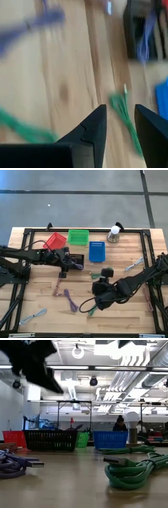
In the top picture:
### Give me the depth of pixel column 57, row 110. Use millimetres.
291 millimetres

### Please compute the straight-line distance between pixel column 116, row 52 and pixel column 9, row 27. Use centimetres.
21.5 centimetres

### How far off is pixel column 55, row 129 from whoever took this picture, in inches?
11.2 inches

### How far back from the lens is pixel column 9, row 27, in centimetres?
29.1 centimetres

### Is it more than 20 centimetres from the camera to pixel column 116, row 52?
yep

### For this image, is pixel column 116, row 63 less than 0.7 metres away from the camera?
yep

